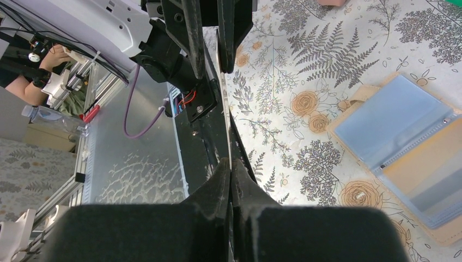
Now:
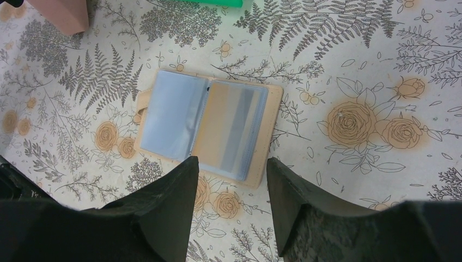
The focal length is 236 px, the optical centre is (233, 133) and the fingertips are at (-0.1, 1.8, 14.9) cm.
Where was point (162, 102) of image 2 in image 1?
[382, 105]
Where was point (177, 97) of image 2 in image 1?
[404, 110]
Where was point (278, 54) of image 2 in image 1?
out of view
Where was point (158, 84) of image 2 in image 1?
[390, 87]
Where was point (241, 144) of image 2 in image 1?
[455, 195]
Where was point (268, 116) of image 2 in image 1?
out of view
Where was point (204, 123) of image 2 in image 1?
[419, 149]
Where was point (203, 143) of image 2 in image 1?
[405, 166]
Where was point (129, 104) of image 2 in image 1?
[342, 88]
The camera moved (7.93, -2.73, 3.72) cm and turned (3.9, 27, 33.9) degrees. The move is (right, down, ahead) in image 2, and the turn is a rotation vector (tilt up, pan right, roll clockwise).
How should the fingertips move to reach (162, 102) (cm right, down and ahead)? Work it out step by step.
In image 1: (382, 105)
Lens distortion: small
Corrected for the turn = (382, 105) rotated by (-3.9, -27, -33.9) degrees = (230, 86)
Shift in x = 230 - 162 = 68 px
Pixels from centre = 230 - 233 = -3 px
Depth = (focal length × move right - pixels from centre × move ahead) / shift = (236 × 7.93 - (-3) × 3.72) / 68 = (1871.48 - (-11.16)) / 68 = 1882.64 / 68 = 27.7 cm
Right of the camera = (x - centre x) × depth / focal length = (162 - 233) × 27.7 / 236 = -8.3 cm
Down from the camera = (y - centre y) × depth / focal length = (102 - 133) × 27.7 / 236 = -3.6 cm
From the fingertips = (right, down, depth) - fingertips = (-8.3, -3.6, 27.7) - (-0.1, 1.8, 14.9) = (-8.2, -5.4, 12.8) cm
Between the fingers? no
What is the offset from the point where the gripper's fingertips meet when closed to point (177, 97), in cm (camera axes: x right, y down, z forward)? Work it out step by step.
In image 1: (404, 110)
Lens distortion: small
Corrected for the turn = (404, 110) rotated by (-3.9, -27, -33.9) degrees = (246, 81)
Shift in x = 246 - 177 = 69 px
Pixels from centre = 246 - 233 = 13 px
Depth = (focal length × move right - pixels from centre × move ahead) / shift = (236 × 7.93 - 13 × 3.72) / 69 = (1871.48 - 48.36) / 69 = 1823.12 / 69 = 26.4 cm
Right of the camera = (x - centre x) × depth / focal length = (177 - 233) × 26.4 / 236 = -6.3 cm
Down from the camera = (y - centre y) × depth / focal length = (97 - 133) × 26.4 / 236 = -4.0 cm
From the fingertips = (right, down, depth) - fingertips = (-6.3, -4.0, 26.4) - (-0.1, 1.8, 14.9) = (-6.2, -5.8, 11.5) cm
Between the fingers? no
